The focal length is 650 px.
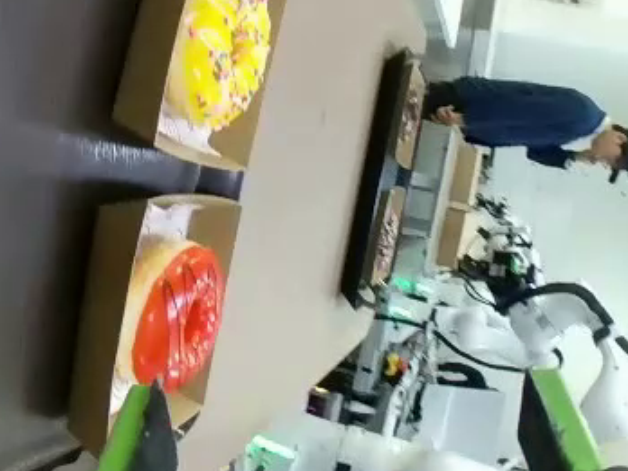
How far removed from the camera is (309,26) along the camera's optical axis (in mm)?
616

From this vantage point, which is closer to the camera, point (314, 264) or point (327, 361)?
point (314, 264)

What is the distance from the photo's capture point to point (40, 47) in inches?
10.58

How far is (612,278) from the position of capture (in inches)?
180.36

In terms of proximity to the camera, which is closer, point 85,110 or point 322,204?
point 85,110

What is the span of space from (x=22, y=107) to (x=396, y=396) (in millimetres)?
2651

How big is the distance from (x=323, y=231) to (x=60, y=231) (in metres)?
0.535

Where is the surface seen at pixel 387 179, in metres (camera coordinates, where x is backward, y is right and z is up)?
(-0.988, 0.111, 0.085)

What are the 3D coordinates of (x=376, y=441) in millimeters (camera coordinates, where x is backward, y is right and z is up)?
(-1134, 107, -370)

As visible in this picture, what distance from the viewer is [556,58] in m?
4.194

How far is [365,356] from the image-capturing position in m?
2.630

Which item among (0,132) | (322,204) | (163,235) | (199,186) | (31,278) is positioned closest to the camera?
(0,132)

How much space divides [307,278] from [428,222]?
2.011 metres

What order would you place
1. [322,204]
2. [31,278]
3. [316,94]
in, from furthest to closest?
1. [322,204]
2. [316,94]
3. [31,278]

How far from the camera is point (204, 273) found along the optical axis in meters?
0.387

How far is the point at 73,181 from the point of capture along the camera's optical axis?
31.4 centimetres

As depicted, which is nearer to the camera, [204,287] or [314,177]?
[204,287]

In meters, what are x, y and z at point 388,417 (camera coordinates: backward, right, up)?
(-2.663, 0.304, -0.767)

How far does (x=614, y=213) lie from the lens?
180.14 inches

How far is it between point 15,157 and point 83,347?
107 millimetres

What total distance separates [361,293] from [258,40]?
25.26 inches

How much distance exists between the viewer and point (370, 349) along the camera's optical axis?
103.09 inches

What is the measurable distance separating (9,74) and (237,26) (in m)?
0.140
